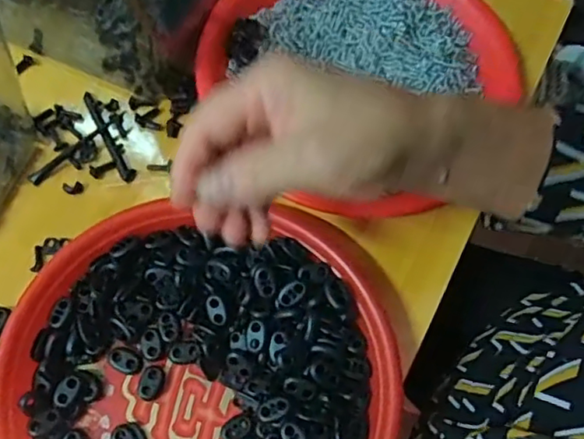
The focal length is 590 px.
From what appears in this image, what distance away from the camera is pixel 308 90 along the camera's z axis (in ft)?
0.855

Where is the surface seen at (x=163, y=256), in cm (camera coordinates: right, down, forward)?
(-8.4, 2.4, 38.4)

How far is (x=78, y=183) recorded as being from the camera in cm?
41.6

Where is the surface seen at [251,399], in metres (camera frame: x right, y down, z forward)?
(-0.025, 0.112, 0.358)

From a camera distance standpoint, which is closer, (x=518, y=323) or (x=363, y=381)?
(x=363, y=381)

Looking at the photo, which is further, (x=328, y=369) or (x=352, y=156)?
(x=328, y=369)

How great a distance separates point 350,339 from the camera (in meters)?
0.367

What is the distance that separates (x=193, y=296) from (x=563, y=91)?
0.845m

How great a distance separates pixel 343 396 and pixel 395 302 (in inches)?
3.25

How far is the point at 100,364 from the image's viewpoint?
0.367 metres

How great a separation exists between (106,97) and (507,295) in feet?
1.629

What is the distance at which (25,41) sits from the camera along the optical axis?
453mm

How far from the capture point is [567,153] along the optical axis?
1.060 ft

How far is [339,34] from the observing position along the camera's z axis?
0.461 meters

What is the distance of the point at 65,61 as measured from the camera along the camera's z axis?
1.496 feet

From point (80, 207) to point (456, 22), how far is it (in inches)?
12.44

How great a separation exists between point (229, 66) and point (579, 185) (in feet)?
0.837

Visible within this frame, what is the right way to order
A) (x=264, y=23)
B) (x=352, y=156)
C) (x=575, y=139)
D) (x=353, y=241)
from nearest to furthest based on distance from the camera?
1. (x=352, y=156)
2. (x=575, y=139)
3. (x=353, y=241)
4. (x=264, y=23)

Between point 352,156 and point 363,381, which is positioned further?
point 363,381

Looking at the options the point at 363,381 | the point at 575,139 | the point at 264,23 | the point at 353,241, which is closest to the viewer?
the point at 575,139

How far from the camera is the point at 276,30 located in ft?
1.534

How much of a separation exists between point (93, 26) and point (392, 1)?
223 millimetres

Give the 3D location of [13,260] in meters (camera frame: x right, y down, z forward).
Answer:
(-0.187, 0.028, 0.394)
